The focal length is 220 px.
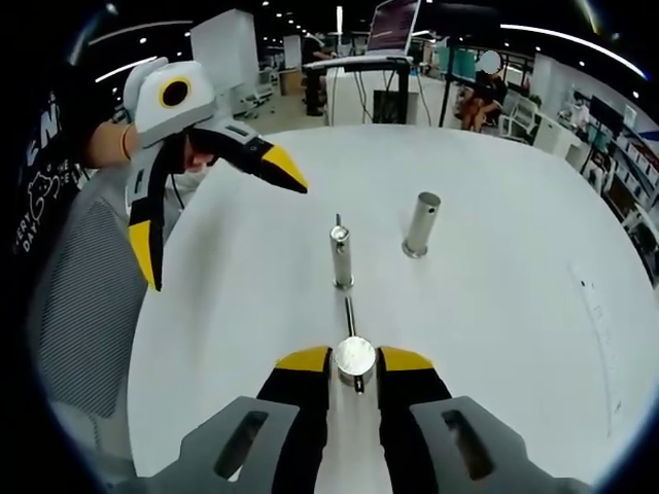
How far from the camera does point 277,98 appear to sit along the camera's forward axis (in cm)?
388.5

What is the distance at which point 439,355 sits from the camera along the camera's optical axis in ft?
0.487

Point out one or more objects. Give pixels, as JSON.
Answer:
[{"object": "cotter pin", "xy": [351, 312]}]

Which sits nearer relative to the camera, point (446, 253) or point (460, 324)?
point (460, 324)

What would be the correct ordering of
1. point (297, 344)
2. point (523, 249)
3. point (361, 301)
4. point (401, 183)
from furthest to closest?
point (401, 183)
point (523, 249)
point (361, 301)
point (297, 344)

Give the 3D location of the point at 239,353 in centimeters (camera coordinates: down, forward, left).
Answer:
(8.7, 15.5, 8.8)

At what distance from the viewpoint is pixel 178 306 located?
0.181 meters

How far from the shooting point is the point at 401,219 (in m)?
0.246

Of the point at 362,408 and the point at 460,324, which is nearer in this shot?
the point at 362,408

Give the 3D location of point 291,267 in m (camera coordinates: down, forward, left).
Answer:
(0.016, 0.210, 0.051)

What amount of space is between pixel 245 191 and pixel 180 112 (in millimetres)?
188

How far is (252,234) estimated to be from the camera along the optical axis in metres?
0.242

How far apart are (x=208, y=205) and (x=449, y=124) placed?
2.181 m

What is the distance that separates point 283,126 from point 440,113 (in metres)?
2.107

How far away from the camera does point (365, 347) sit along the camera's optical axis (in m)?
0.108

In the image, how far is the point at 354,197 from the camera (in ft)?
0.906

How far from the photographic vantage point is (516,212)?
25.4 cm

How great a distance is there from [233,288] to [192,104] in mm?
180
